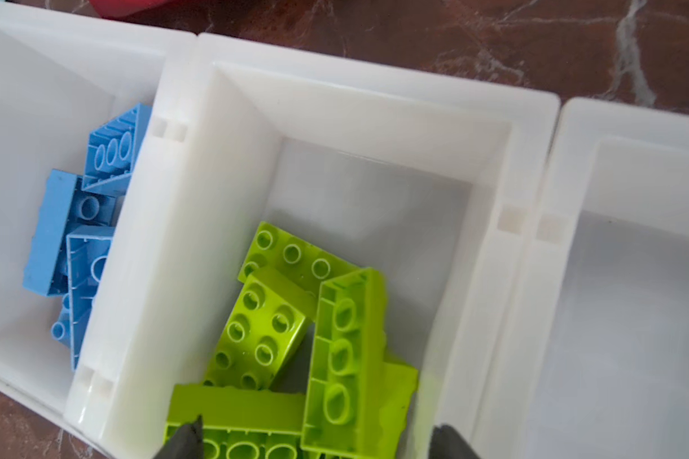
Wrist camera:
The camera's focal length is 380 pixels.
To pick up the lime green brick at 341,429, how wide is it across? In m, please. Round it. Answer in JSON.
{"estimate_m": 0.03}

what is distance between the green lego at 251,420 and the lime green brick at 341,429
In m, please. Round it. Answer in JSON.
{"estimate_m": 0.04}

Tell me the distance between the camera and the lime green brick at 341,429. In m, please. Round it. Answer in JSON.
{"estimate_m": 0.14}

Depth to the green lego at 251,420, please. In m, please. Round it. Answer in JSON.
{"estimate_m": 0.15}

